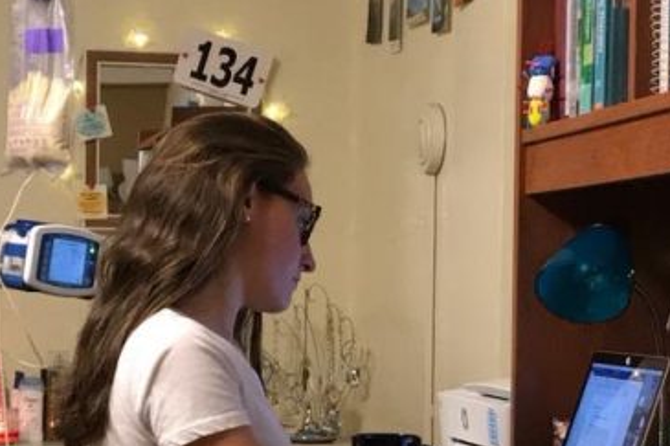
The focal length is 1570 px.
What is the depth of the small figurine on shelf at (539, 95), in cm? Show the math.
Endpoints: (541, 54), (536, 127)
True size ~ 9.7 cm
Size in pixels = sqrt((541 - 536)**2 + (127 - 54)**2) = 73 px
Distance from the camera = focal length * true size / size in pixels = 1570 * 9.7 / 73 = 208.6 cm
